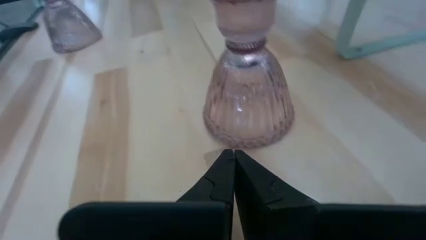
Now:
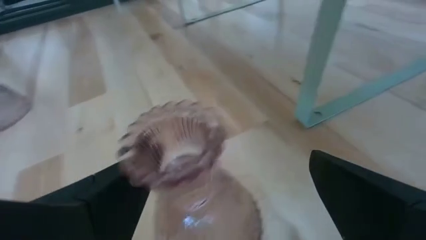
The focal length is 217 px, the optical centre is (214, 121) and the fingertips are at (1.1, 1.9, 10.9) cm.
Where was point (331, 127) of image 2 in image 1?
[372, 61]
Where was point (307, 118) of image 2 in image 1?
[346, 51]
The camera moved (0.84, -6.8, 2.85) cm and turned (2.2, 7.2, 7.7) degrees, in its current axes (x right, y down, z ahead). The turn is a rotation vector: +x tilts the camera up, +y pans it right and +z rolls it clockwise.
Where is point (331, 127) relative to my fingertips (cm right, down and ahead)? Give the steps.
Match in image 1: (372, 61)
Lens distortion: small
Corrected for the turn = (372, 61) rotated by (-2.2, -7.2, -7.7) degrees = (324, 57)
Parallax in y = 57 − 127 = -70 px
Pixels from centre = 57 − 121 = -64 px
Depth = (focal length × move down − pixels from centre × move ahead) ÷ parallax = (217 × (-6.8) − (-64) × 2.85) ÷ (-70) = (-1475.6 − (-182.4)) ÷ (-70) = -1293.2 ÷ (-70) = 18.5 cm
Right of the camera = (x − centre x) × depth ÷ focal length = (331 − 214) × 18.5 ÷ 217 = 10.0 cm
Down from the camera = (y − centre y) × depth ÷ focal length = (127 − 121) × 18.5 ÷ 217 = 0.5 cm
From the fingertips = (right, down, depth) − fingertips = (10.0, 0.5, 18.5) − (1.1, 1.9, 10.9) = (8.9, -1.4, 7.6) cm
Would the fingertips close on that exact spot? no
